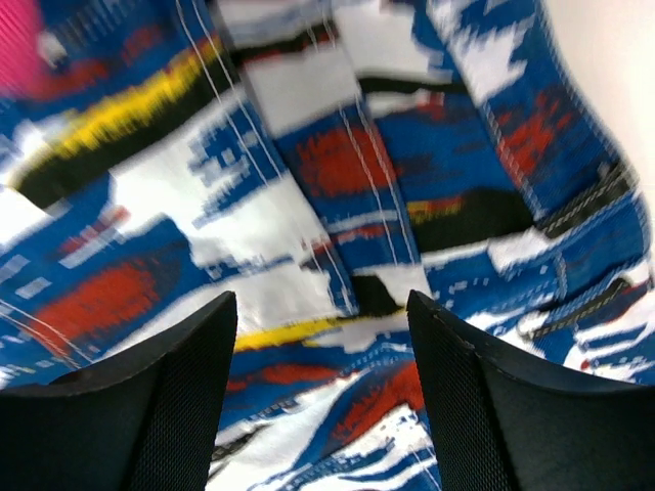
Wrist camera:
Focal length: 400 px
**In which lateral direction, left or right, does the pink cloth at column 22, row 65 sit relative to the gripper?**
In the photo, the pink cloth at column 22, row 65 is found to the left of the gripper.

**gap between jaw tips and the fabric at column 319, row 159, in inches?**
From the end effector fingertips to the fabric at column 319, row 159 it is 2.2 inches.

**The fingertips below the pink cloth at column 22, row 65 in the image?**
Yes.

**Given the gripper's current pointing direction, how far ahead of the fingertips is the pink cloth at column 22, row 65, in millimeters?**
Along the tool axis, the pink cloth at column 22, row 65 sits beyond the tool tip by 71 millimeters.

